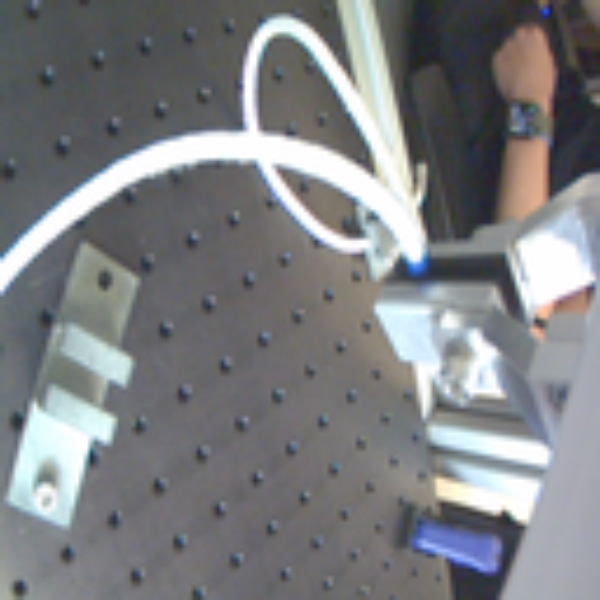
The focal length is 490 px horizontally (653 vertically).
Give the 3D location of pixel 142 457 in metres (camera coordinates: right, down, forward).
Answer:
(-0.070, 0.054, 0.214)

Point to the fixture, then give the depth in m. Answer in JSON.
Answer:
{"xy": [72, 382], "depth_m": 0.191}

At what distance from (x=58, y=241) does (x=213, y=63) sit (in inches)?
4.08

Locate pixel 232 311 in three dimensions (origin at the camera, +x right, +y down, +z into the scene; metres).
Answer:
(-0.032, 0.005, 0.244)

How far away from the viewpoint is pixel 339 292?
0.950 feet

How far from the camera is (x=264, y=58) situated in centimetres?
25.8

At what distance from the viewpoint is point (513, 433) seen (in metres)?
0.295

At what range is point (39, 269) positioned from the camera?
0.186m

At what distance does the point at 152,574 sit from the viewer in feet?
0.702

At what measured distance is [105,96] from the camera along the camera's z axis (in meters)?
0.203

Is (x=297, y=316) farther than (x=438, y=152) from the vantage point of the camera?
No

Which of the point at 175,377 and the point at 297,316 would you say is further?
the point at 297,316

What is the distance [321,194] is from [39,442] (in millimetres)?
180

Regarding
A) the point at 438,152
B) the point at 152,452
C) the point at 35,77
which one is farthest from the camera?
the point at 438,152

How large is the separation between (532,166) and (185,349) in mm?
456

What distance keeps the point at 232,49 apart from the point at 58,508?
0.615ft

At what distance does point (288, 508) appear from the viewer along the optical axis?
26.4 cm

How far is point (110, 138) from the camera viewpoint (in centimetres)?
20.5
